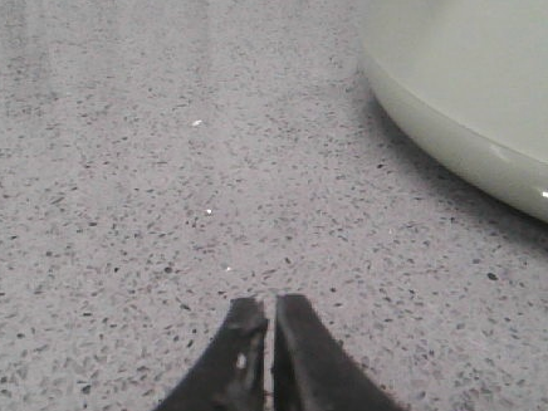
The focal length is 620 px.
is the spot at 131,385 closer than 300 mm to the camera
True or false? True.
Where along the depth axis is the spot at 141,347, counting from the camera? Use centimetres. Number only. 17.2
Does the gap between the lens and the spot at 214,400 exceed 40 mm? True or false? True.
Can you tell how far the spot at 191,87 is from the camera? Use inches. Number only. 11.9
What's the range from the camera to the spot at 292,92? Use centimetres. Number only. 30.9
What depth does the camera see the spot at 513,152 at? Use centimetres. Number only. 18.8
